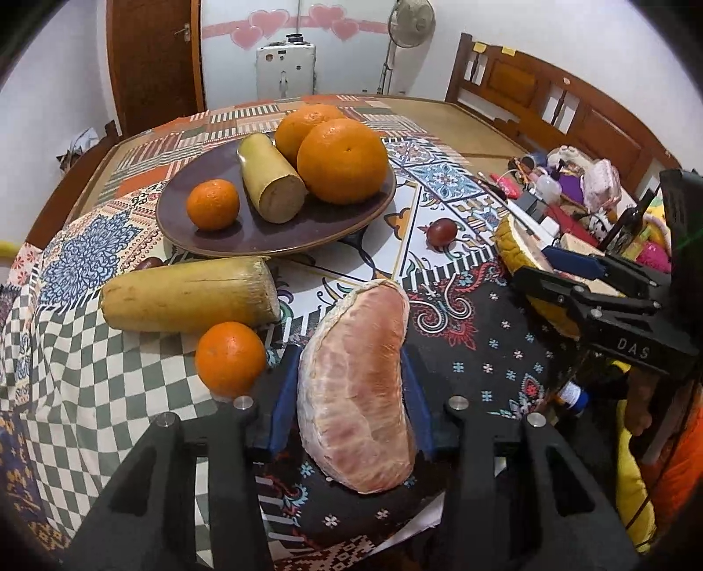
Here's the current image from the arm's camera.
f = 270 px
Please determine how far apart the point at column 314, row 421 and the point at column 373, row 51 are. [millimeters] I'd say 2353 millimeters.
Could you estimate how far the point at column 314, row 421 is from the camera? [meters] That's 0.087 meters.
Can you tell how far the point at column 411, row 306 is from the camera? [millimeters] It's 152 millimeters away.
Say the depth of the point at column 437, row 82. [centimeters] Depth: 138.9 centimeters.
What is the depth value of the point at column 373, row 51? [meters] Somewhere near 1.519 meters.
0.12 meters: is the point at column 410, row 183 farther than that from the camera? yes
